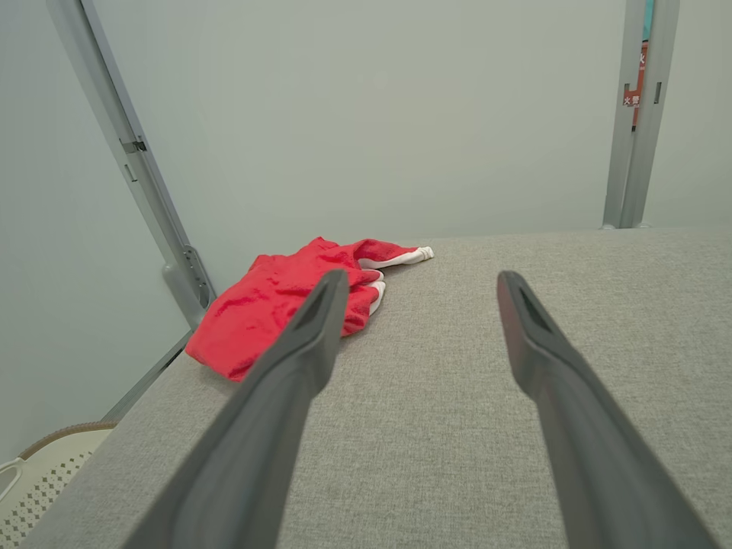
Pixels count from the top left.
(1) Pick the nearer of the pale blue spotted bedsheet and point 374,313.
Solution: Not found.
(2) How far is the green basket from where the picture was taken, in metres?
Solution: Green basket not found.
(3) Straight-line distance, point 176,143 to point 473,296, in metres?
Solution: 0.785 m.
